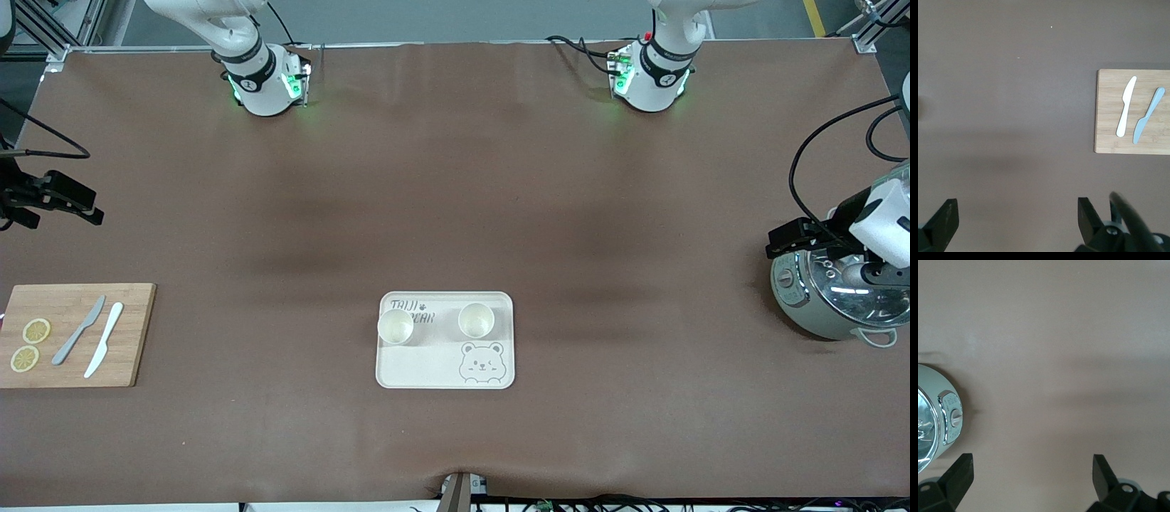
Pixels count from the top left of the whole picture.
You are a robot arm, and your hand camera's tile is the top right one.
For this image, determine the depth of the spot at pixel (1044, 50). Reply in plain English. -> The camera is 0.582 metres from the spot at pixel (1044, 50).
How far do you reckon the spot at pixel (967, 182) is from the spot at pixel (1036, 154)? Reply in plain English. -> Approximately 0.230 metres.
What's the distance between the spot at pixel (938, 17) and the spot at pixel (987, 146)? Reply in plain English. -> Looks like 0.402 metres.
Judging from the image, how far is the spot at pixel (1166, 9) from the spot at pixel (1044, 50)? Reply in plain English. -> Just about 0.355 metres.
